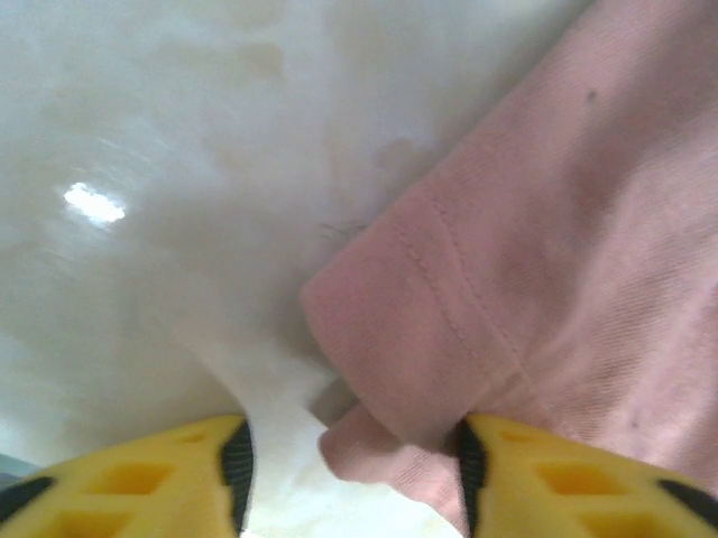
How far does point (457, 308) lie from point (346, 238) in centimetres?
2.6

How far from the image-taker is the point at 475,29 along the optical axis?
2.59 inches

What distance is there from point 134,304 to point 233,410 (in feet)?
0.092

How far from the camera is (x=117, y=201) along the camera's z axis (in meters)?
0.067

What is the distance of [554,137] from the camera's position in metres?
0.074

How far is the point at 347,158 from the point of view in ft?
0.231

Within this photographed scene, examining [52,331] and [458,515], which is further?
[458,515]

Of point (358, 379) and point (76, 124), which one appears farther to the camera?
point (358, 379)

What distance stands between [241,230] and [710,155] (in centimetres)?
8.5

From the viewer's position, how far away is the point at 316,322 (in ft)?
0.262

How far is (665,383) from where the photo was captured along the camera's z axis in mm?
102

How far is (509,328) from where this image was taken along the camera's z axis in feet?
0.284

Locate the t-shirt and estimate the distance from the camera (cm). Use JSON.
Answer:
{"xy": [539, 248], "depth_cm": 8.2}

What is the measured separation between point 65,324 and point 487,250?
74mm

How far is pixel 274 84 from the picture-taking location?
64mm

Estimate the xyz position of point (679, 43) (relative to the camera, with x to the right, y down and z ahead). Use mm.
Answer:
(53, -37, 71)

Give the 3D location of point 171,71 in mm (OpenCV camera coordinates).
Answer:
(-25, -28, 62)

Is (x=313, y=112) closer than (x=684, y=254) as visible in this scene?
Yes
